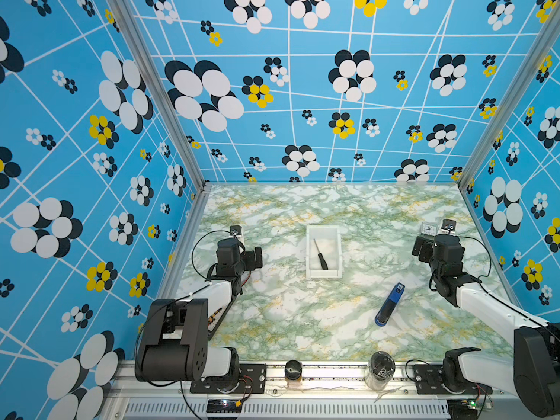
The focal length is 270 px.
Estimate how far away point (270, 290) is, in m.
0.92
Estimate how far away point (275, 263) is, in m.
0.98
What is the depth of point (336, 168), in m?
1.22
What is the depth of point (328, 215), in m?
1.12
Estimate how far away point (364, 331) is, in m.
0.83
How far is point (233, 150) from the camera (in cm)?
113.7
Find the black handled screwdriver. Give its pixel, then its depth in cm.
(324, 265), 96.1 cm
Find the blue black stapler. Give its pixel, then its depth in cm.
(381, 317), 81.7 cm
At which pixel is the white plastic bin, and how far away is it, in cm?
(328, 238), 106.3 cm
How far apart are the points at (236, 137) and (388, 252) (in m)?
0.74
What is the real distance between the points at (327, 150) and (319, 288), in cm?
55.8
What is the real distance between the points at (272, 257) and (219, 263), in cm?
29.9
